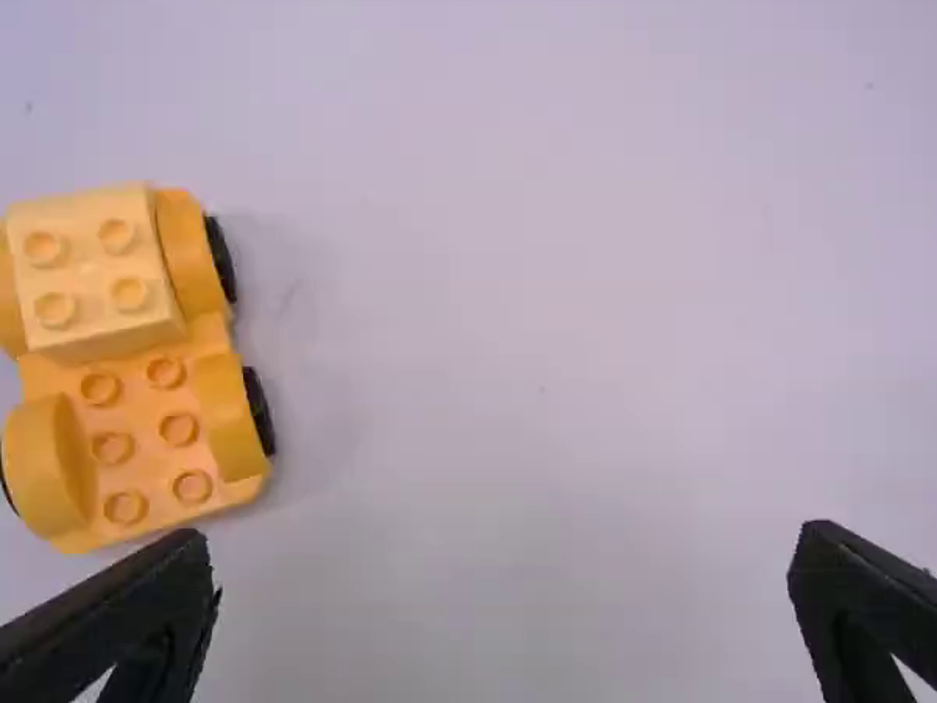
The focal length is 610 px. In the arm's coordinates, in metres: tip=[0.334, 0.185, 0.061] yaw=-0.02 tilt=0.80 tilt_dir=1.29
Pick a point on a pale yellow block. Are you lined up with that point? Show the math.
Pale yellow block: at (97, 275)
Spot straight below the gripper: (422, 547)
Gap right in the picture ≈ -0.087 m
Gap up in the picture ≈ 0.065 m
Picture right, in the arm's axes = (cos(yaw), sin(yaw)) = (cos(-0.02), sin(-0.02)) = (1.000, -0.020)
Picture up, in the arm's axes = (-sin(yaw), cos(yaw)) = (0.020, 1.000)
Move = gap right · picture right + gap up · picture up = -0.087 · (1.000, -0.020) + 0.065 · (0.020, 1.000) = (-0.086, 0.067) m
Target = tip + move = (0.334, 0.185) + (-0.086, 0.067) = (0.248, 0.252) m
Length of the move = √((-0.086)² + 0.067²) = 0.109 m
Lined up (within 0.02 m)? 0.109 ≥ 0.02, so no
